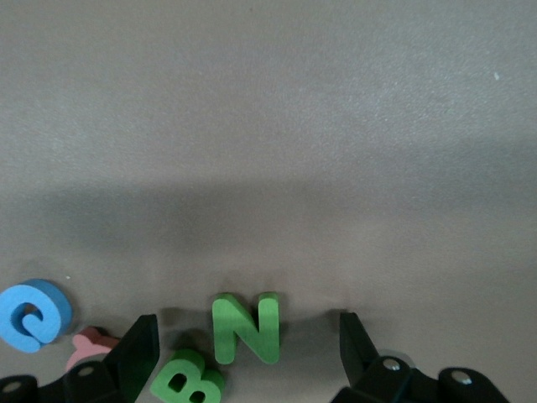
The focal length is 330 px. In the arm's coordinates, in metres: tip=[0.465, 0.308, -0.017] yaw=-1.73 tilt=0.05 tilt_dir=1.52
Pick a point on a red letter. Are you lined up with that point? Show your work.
Red letter: pixel (88, 348)
Where the gripper would land: (249, 321)
Gap right in the picture ~ -0.074 m
Gap up in the picture ~ -0.006 m
Picture right, in the arm's axes = (cos(yaw), sin(yaw)) = (cos(-1.73), sin(-1.73)) = (-0.159, -0.987)
Picture up, in the arm's axes = (-sin(yaw), cos(yaw)) = (0.987, -0.159)
Move = gap right * picture right + gap up * picture up = -0.074 * (-0.159, -0.987) + (-0.006) * (0.987, -0.159) = (0.006, 0.074) m
New position = tip + move = (0.465, 0.308) + (0.006, 0.074) = (0.471, 0.382) m
Length of the move = sqrt(0.006**2 + 0.074**2) = 0.074 m
Lined up (within 0.02 m)? 0.074 >= 0.02, so no
